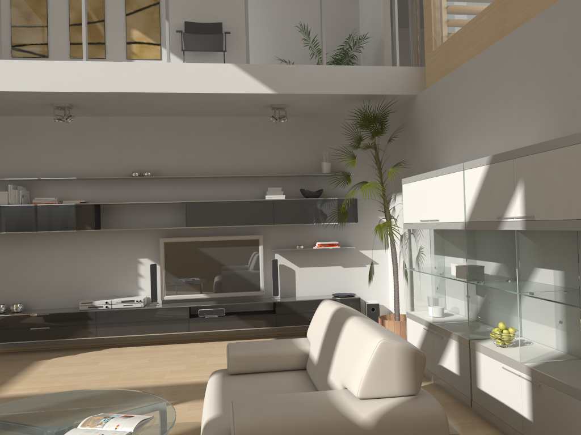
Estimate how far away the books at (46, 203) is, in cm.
569.3
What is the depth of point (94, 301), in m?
5.739
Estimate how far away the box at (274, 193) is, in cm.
608.4
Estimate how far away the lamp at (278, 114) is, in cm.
567.2
